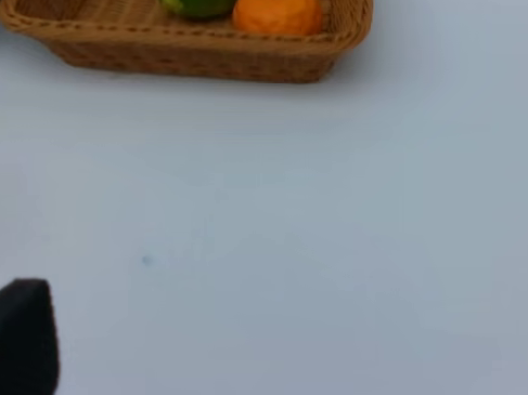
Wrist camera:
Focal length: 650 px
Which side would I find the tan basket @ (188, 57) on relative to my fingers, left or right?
left
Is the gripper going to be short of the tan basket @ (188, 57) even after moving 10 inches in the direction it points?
yes
